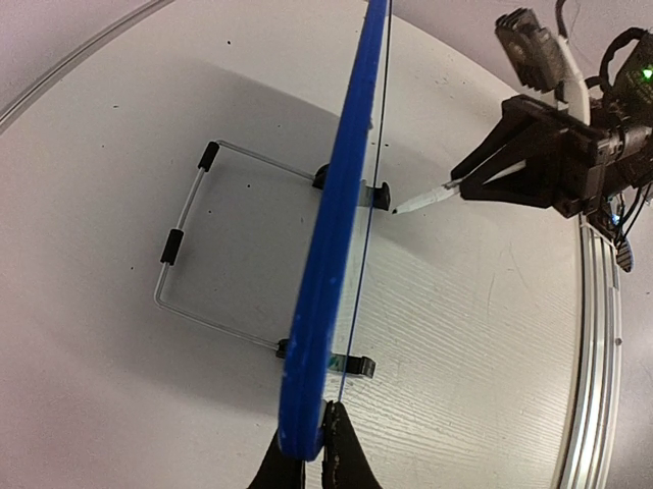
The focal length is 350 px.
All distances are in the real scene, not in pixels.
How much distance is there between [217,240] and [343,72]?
28.0 cm

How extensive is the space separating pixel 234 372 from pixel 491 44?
2.186ft

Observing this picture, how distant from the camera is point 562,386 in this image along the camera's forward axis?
0.303 meters

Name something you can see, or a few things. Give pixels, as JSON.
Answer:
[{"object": "wire stand", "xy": [172, 247]}]

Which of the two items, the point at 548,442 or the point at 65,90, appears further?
the point at 65,90

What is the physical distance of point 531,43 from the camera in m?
0.161

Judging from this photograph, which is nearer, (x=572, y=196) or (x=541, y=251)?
(x=572, y=196)

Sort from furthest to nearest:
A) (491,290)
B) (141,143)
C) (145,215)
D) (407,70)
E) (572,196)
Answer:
1. (407,70)
2. (491,290)
3. (141,143)
4. (145,215)
5. (572,196)

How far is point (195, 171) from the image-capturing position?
29.4cm

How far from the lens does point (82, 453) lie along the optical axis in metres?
0.173

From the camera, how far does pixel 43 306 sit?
20.8 cm

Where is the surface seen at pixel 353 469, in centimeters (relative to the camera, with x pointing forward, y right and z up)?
(6.1, 0.7, -4.8)

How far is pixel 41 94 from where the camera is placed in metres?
0.286

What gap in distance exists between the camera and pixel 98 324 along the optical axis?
217mm

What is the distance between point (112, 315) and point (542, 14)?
738mm

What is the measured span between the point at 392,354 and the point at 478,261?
145 mm

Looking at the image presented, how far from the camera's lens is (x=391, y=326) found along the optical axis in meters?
0.281

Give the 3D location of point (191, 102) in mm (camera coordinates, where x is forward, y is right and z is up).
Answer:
(327, -132, 141)
